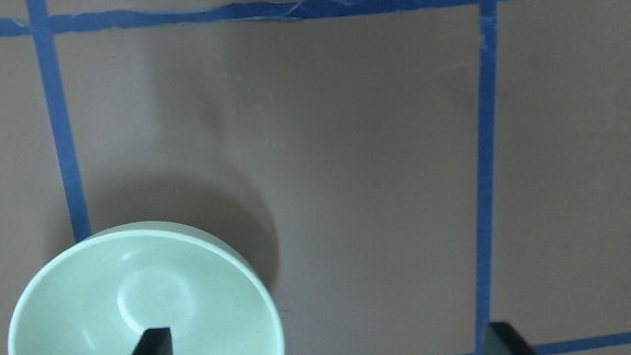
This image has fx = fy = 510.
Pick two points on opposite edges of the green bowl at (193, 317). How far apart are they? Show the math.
Real span ≈ 13.4 cm
Opposite edges: (11, 317), (280, 317)
Apparent span = 280 - 11 = 269 px
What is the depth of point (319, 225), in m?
0.31
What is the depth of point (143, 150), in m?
0.28
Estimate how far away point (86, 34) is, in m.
0.27
